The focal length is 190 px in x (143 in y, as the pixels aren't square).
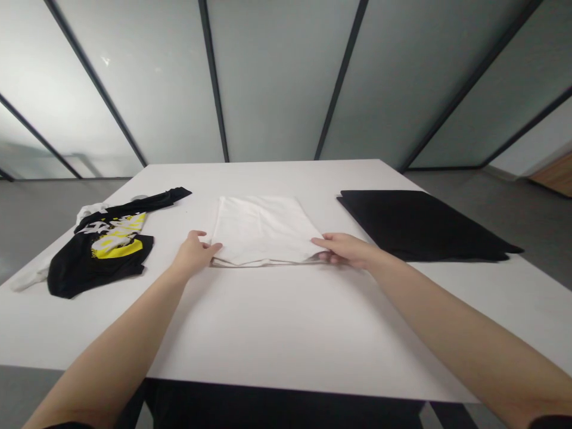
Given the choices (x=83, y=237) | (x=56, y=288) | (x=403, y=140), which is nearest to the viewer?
(x=56, y=288)

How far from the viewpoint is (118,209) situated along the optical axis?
50.0cm

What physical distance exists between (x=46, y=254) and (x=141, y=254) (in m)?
0.273

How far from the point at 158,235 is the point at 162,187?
32.7cm

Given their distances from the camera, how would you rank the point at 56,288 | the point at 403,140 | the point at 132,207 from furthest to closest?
the point at 403,140
the point at 132,207
the point at 56,288

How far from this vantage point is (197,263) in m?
0.353

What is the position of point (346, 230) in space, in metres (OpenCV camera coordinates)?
(0.160, 0.058, 0.579)

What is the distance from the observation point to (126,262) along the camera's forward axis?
14.91 inches

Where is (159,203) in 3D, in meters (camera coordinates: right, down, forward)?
(-0.446, -0.053, 0.571)

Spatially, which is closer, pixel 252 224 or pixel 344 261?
pixel 344 261

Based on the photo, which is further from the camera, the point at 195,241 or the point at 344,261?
the point at 344,261

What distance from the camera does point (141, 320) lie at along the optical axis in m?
0.244

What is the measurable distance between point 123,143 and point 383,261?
101.98 inches

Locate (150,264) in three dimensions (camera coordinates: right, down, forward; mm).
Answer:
(-341, 169, 401)

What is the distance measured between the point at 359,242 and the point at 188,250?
360 millimetres

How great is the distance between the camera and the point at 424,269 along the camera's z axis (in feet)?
1.694

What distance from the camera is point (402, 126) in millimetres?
2095

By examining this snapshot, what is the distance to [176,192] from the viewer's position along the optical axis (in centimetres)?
65.3

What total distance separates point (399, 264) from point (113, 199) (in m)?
0.905

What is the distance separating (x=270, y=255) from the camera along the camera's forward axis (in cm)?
45.5

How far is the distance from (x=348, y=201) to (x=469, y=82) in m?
2.000

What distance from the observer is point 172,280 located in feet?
0.955

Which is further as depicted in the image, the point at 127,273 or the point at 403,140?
the point at 403,140
